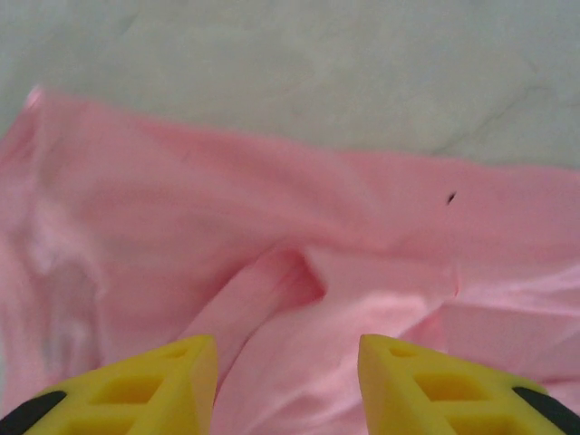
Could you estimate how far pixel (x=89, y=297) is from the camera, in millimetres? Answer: 174
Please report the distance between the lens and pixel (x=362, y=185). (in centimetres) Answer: 20.9
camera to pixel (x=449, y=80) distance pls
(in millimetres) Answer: 224
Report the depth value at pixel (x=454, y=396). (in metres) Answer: 0.071
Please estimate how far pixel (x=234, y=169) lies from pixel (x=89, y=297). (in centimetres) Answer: 9.7
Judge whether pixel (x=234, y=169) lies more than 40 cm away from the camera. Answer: no
